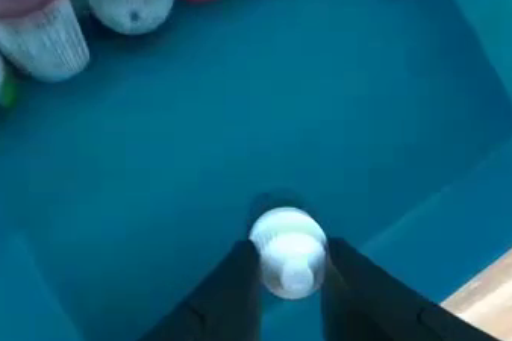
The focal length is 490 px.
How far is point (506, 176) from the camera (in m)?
0.229
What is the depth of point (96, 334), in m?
0.203
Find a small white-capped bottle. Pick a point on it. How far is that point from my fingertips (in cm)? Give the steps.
Where the fingertips would meet: at (295, 264), depth ≈ 11.0 cm
Small white-capped bottle: at (288, 252), depth ≈ 9.9 cm
Forward = object depth - fingertip depth = 9.9 - 11.0 = -1.1 cm
Right of the fingertips ≈ -0.2 cm
Down from the fingertips ≈ -0.4 cm
Distance = √(forward² + right² + down²) = √((-1.1)² + (-0.2)² + (-0.4)²) = 1.2 cm
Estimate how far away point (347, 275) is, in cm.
8.5
